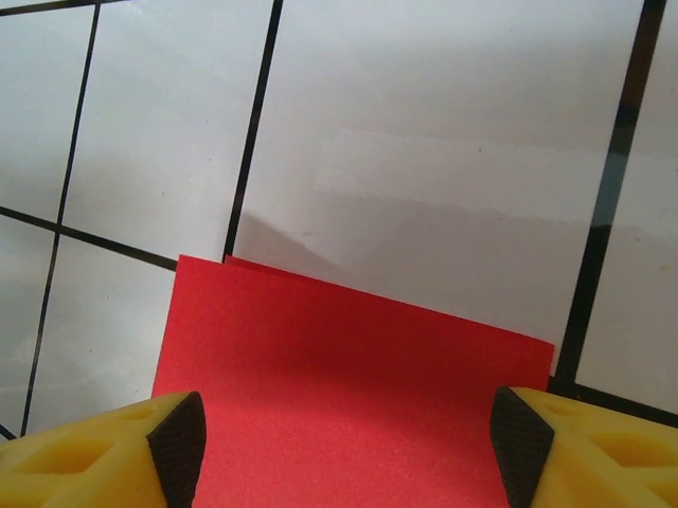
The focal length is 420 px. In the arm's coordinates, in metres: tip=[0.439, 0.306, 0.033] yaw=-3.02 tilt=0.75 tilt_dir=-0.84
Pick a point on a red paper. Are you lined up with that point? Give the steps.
Red paper: at (346, 397)
Spot straight below the gripper: (375, 400)
Offset right in the image ≈ -0.007 m
Offset up in the image ≈ 0.000 m
Image right, in the arm's axes = (cos(yaw), sin(yaw)) = (cos(-3.02), sin(-3.02)) = (-0.993, -0.121)
Image up, in the arm's axes = (-sin(yaw), cos(yaw)) = (0.121, -0.993)
Move = offset right × image right + offset up × image up = -0.007 × (-0.993, -0.121) + 0.000 × (0.121, -0.993) = (0.007, 0.001) m
Goal = tip + move = (0.439, 0.306) + (0.007, 0.001) = (0.446, 0.307) m
Distance to move = √(0.007² + 0.001²) = 0.007 m
Lined up (within 0.02 m)? 0.007 < 0.02, so yes
